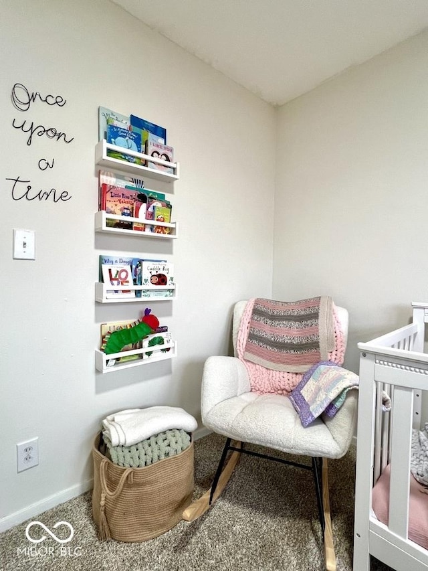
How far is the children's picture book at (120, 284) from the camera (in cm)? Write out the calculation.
Edges: (118, 264), (118, 299)
Physical size: about 16.6 cm
Size in the image = 299 - 264 = 35 px
Focal length: about 300 px
Distance from the camera = focal length * physical size / size in the image = 300 * 16.6 / 35 = 142.3 cm
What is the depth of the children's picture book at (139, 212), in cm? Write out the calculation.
Edges: (141, 192), (138, 231)
Physical size: about 18.6 cm
Size in the image = sqrt((141 - 138)^2 + (231 - 192)^2) = 39 px
Distance from the camera = focal length * physical size / size in the image = 300 * 18.6 / 39 = 143.1 cm
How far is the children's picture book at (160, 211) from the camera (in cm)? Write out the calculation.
Edges: (159, 198), (159, 221)
Physical size: about 11.3 cm
Size in the image = 221 - 198 = 23 px
Distance from the camera = focal length * physical size / size in the image = 300 * 11.3 / 23 = 147.4 cm
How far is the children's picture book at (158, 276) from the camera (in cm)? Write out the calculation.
Edges: (141, 275), (174, 275)
Physical size: about 17.0 cm
Size in the image = 174 - 141 = 33 px
Distance from the camera = focal length * physical size / size in the image = 300 * 17.0 / 33 = 154.5 cm
